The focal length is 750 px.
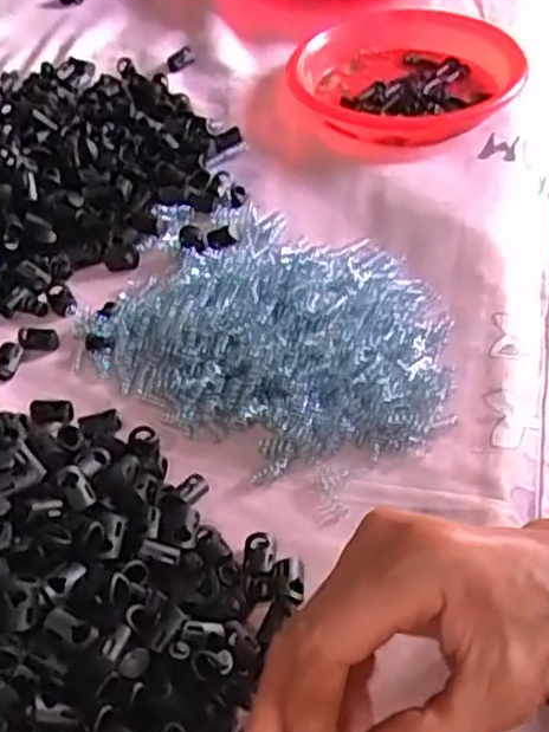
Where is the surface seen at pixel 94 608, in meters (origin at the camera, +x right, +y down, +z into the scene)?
(-0.069, 0.093, 0.277)

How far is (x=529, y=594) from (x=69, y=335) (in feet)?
0.976

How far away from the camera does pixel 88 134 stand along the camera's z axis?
504 mm

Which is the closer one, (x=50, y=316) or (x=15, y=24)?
(x=50, y=316)

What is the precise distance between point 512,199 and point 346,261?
0.439ft

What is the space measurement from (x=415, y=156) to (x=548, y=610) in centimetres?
37.0

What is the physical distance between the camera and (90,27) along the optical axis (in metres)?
0.658

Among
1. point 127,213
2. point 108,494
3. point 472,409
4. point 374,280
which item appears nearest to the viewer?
point 108,494

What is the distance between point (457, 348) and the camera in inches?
15.63

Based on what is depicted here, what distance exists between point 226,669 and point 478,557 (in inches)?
4.77

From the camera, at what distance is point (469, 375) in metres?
0.384

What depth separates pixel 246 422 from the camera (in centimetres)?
36.9

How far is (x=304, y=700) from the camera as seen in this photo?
8.22 inches

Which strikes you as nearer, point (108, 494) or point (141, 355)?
point (108, 494)

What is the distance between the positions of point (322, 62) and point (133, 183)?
0.201m

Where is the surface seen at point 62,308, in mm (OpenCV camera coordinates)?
(-121, -31, 440)

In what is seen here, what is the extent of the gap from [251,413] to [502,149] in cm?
27.0

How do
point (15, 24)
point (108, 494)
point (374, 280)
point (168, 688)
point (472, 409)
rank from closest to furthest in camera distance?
point (168, 688) → point (108, 494) → point (472, 409) → point (374, 280) → point (15, 24)

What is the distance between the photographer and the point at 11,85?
608mm

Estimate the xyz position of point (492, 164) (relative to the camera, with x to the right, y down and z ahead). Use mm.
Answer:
(141, -127, 492)

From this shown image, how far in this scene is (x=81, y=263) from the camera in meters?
0.463

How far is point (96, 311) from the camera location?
428 mm

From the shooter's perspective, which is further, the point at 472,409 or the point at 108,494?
the point at 472,409
